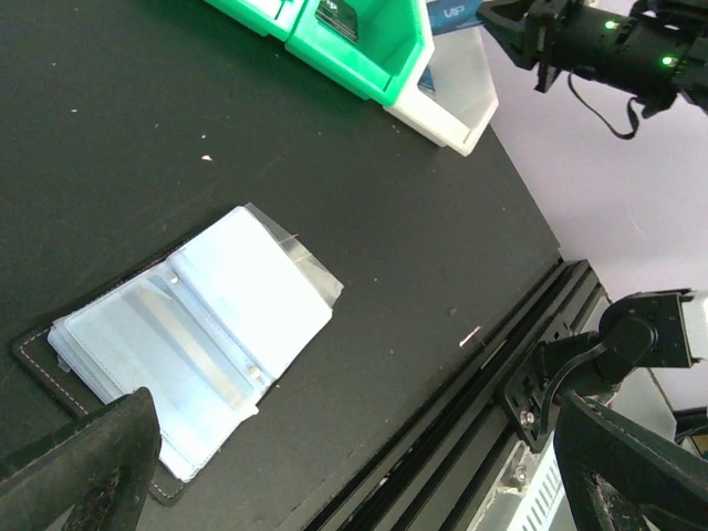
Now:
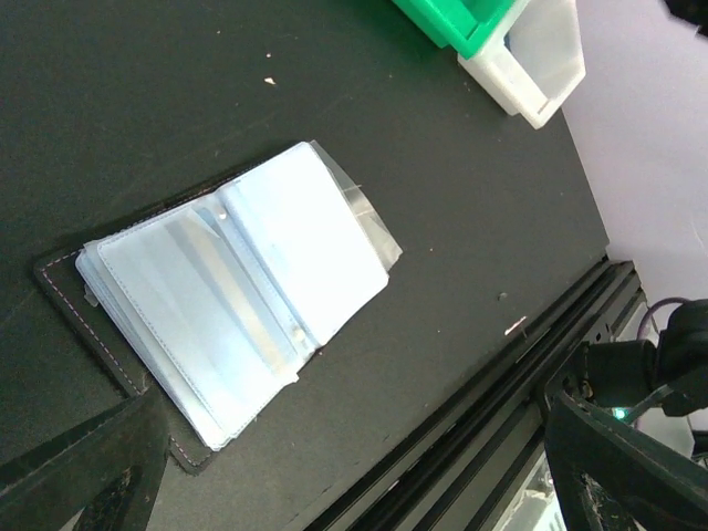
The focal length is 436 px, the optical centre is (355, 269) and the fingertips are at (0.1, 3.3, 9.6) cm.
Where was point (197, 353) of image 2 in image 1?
[161, 400]
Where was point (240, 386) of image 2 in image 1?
[203, 423]
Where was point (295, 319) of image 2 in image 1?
[250, 359]
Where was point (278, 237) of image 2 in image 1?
[225, 290]
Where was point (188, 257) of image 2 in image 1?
[145, 319]
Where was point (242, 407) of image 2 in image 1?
[207, 442]
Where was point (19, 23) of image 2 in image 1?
out of view
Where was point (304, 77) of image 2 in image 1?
[238, 149]
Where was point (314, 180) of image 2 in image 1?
[252, 238]
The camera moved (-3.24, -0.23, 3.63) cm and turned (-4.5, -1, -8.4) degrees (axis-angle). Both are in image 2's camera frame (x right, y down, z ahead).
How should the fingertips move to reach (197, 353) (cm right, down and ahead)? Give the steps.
Same point in image 1: (161, 400)
Lens distortion: small
Without the rotation = (161, 400) rotated by (4.5, 1, 8.4) degrees = (159, 335)
Shift in x = 159 - 197 = -38 px
Pixels from centre = 159 - 355 = -196 px
Depth = (focal length * move right - pixels from centre * move ahead) / shift = (436 * (-3.24) - (-196) * 3.63) / (-38) = (-1412.64 - (-711.48)) / (-38) = -701.16 / (-38) = 18.5 cm
Right of the camera = (x - centre x) * depth / focal length = (197 - 355) * 18.5 / 436 = -6.7 cm
Down from the camera = (y - centre y) * depth / focal length = (353 - 269) * 18.5 / 436 = 3.6 cm
From the fingertips = (right, down, depth) - fingertips = (-6.7, 3.6, 18.5) - (0.1, 3.3, 9.6) = (-6.8, 0.3, 8.9) cm
Between the fingers? no
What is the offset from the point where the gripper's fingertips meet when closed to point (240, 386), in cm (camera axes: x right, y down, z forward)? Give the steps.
Same point in image 1: (203, 423)
Lens distortion: small
Without the rotation = (203, 423) rotated by (4.5, 1, 8.4) degrees = (197, 362)
Shift in x = 197 - 240 = -43 px
Pixels from centre = 197 - 355 = -158 px
Depth = (focal length * move right - pixels from centre * move ahead) / shift = (436 * (-3.24) - (-158) * 3.63) / (-43) = (-1412.64 - (-573.54)) / (-43) = -839.1 / (-43) = 19.5 cm
Right of the camera = (x - centre x) * depth / focal length = (240 - 355) * 19.5 / 436 = -5.1 cm
Down from the camera = (y - centre y) * depth / focal length = (386 - 269) * 19.5 / 436 = 5.2 cm
From the fingertips = (right, down, depth) - fingertips = (-5.1, 5.2, 19.5) - (0.1, 3.3, 9.6) = (-5.2, 1.9, 9.9) cm
Between the fingers? no
